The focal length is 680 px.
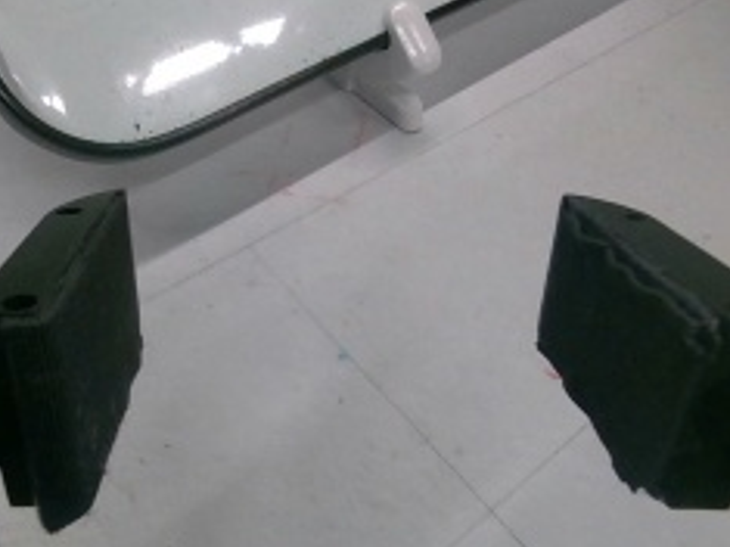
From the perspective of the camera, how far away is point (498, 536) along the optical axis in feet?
0.480

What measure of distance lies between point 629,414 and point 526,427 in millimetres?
75

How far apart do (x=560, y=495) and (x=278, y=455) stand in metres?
0.064

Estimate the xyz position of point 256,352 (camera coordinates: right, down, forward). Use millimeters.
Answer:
(-27, 20, 165)

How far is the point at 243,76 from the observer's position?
0.176 meters

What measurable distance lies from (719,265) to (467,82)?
0.167 meters

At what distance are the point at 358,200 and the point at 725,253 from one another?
0.358 ft

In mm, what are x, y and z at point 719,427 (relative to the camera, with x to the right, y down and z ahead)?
(42, 18, 83)

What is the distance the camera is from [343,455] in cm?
15.2

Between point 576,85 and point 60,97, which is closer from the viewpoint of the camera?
point 60,97

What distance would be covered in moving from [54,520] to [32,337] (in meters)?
0.025

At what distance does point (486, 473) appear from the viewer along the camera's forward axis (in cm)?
15.5

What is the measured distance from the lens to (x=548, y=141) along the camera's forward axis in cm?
23.0

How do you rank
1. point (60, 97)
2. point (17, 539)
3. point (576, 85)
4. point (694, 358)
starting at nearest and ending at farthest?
1. point (694, 358)
2. point (17, 539)
3. point (60, 97)
4. point (576, 85)

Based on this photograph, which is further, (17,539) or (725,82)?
(725,82)

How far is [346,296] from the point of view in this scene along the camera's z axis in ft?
0.590

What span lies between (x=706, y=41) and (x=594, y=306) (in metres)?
0.226

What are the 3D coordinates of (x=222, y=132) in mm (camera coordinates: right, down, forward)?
(-46, -45, 213)

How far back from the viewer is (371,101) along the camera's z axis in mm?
225

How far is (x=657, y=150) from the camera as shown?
0.234m

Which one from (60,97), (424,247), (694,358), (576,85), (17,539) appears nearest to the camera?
(694,358)

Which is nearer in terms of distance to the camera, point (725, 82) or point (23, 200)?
point (23, 200)

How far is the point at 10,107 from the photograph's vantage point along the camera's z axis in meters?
0.145
